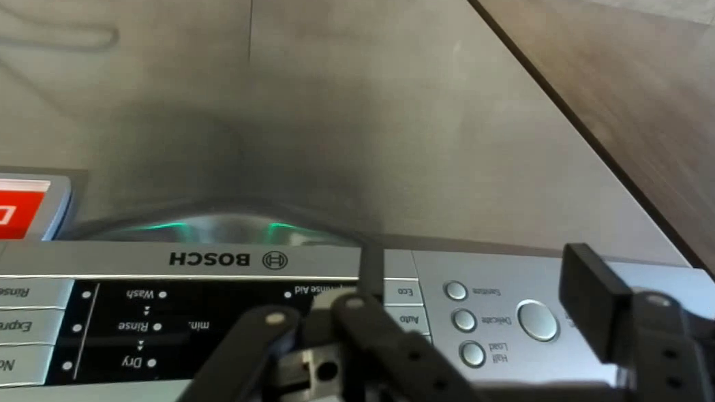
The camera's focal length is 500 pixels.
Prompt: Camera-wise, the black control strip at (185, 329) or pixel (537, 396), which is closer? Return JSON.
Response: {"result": "pixel (537, 396)"}

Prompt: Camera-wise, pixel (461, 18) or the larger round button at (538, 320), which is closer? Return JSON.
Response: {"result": "larger round button at (538, 320)"}

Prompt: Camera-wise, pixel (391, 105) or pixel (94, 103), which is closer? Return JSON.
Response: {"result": "pixel (94, 103)"}

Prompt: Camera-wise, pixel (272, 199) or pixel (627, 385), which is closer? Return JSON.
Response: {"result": "pixel (627, 385)"}

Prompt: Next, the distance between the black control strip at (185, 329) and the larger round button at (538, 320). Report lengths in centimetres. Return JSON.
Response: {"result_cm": 16.5}

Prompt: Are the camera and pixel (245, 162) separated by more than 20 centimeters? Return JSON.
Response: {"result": true}

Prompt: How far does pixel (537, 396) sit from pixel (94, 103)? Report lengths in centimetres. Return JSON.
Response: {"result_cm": 33.0}

